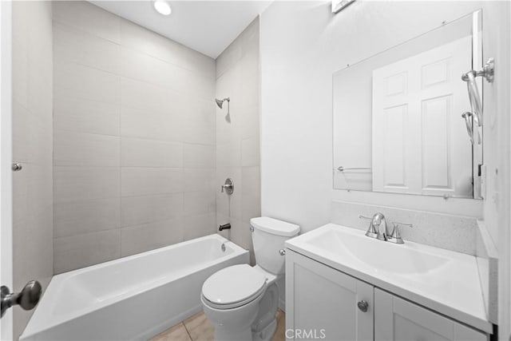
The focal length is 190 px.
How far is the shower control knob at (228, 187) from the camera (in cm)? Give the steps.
Opposite edges: (228, 177), (228, 195)
True size ≈ 19.8 cm
Apparent size = 195 - 177 = 18 px
Depth = focal length * true size / apparent size = 190 * 19.8 / 18 = 209.0 cm
